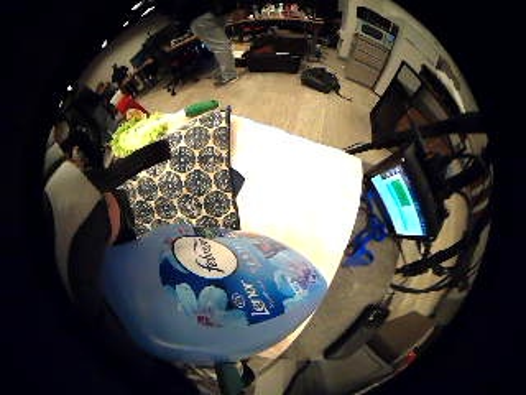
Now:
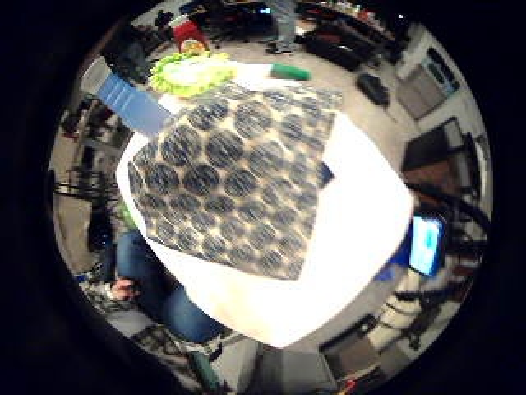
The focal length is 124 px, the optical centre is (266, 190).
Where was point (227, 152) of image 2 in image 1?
[172, 186]
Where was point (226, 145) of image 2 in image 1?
[170, 182]
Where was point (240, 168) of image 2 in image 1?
[185, 194]
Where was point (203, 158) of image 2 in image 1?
[159, 194]
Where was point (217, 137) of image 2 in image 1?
[164, 178]
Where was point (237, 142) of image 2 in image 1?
[176, 177]
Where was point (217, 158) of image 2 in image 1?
[168, 192]
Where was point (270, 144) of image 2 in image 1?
[191, 171]
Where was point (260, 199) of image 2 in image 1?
[202, 210]
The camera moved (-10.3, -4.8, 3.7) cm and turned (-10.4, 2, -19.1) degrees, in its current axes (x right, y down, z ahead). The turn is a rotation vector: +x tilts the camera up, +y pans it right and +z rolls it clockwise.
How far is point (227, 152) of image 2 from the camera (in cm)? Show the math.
Match in image 1: (172, 186)
Lens distortion: too large to triangulate
Depth ~ 11.2 cm
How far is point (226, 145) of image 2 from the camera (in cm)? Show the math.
Match in image 1: (170, 182)
Lens distortion: too large to triangulate
Depth ~ 10.8 cm
